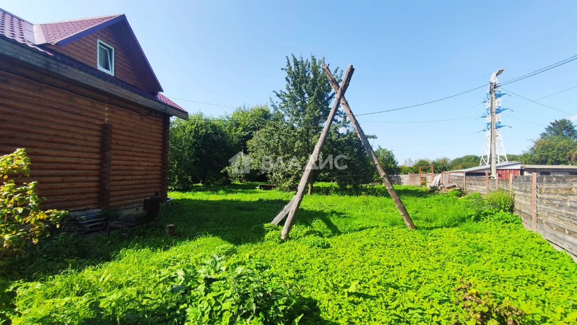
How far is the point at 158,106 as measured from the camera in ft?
24.1

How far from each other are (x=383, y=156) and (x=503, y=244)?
22408 millimetres

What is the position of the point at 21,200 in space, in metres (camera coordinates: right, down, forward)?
(-2.04, 0.29, 1.88)

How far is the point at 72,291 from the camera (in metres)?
2.90

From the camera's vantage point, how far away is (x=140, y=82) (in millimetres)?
8328

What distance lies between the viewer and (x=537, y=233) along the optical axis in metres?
5.55

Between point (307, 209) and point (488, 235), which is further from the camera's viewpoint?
point (307, 209)

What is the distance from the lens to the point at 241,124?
25797 mm

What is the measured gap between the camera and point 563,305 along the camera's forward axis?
9.11 feet

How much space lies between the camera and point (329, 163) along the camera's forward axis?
14.5 m

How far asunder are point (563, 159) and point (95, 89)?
193ft

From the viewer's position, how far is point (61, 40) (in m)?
5.57

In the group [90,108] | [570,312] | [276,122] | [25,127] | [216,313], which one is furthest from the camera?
[276,122]

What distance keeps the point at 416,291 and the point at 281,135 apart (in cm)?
1207

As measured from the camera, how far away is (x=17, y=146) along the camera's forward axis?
466 cm

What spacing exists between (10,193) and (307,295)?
9.77ft

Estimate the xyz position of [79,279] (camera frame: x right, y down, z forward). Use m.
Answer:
(-2.69, 1.50, 3.16)

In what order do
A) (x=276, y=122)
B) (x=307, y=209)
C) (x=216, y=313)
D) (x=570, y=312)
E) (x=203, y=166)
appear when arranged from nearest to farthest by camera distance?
(x=216, y=313) < (x=570, y=312) < (x=307, y=209) < (x=276, y=122) < (x=203, y=166)

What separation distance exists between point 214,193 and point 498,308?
543 inches

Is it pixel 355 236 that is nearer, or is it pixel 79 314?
pixel 79 314

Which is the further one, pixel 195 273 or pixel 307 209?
pixel 307 209

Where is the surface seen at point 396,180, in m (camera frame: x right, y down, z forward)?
(11.64, 1.91, 26.41)

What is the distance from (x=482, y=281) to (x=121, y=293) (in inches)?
179
